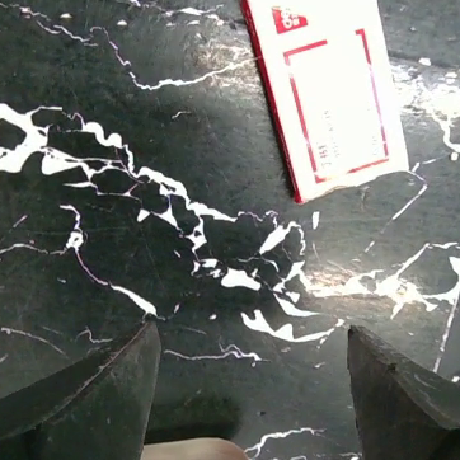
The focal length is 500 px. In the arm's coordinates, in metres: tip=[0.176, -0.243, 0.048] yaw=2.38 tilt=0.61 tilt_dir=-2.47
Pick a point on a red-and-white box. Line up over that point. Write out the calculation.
Red-and-white box: pixel (313, 14)
Going straight down, the gripper lands at: (241, 297)
Error right in the image ≈ 0.020 m
Error up in the image ≈ 0.095 m
Image right, in the arm's axes = (cos(yaw), sin(yaw)) = (cos(2.38), sin(2.38)) = (-0.724, 0.690)
Image up, in the arm's axes = (-sin(yaw), cos(yaw)) = (-0.690, -0.724)
Move = error right × image right + error up × image up = 0.020 × (-0.724, 0.690) + 0.095 × (-0.690, -0.724) = (-0.080, -0.055) m
Goal = tip + move = (0.176, -0.243) + (-0.080, -0.055) = (0.096, -0.298) m
Length of the move = √((-0.080)² + (-0.055)²) = 0.097 m
Lined up before moving (within 0.02 m)? 0.097 ≥ 0.02, so no
